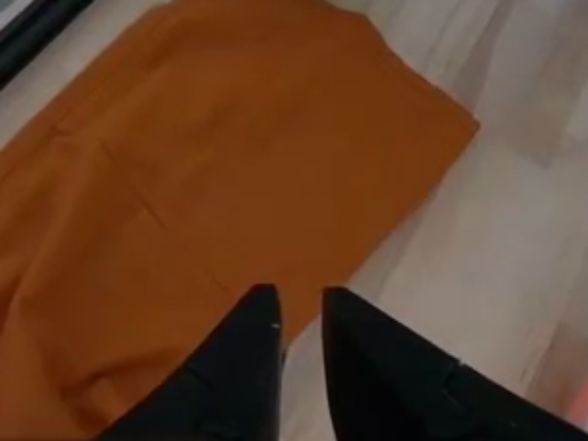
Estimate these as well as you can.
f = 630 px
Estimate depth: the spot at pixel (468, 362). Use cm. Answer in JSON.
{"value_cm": 40.4}

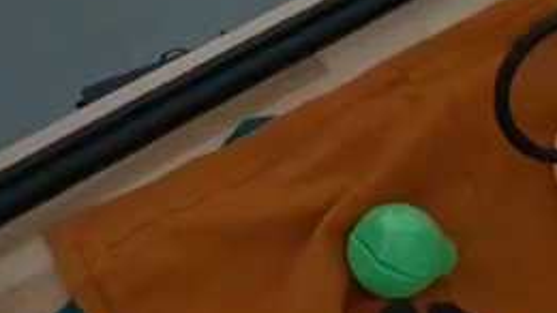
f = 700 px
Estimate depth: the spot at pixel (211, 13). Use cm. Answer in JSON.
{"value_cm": 149.3}

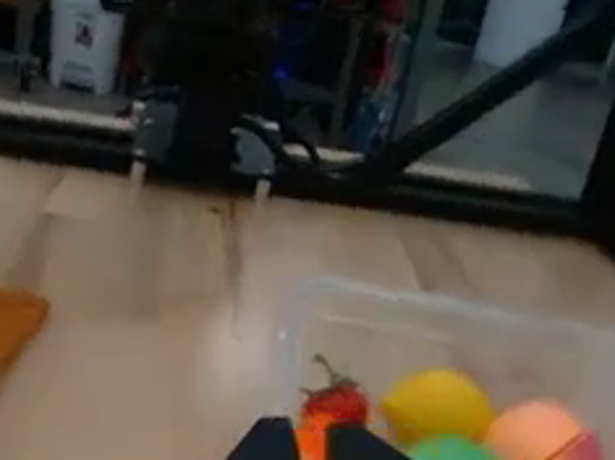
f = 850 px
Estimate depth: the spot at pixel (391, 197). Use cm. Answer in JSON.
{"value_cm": 77.4}

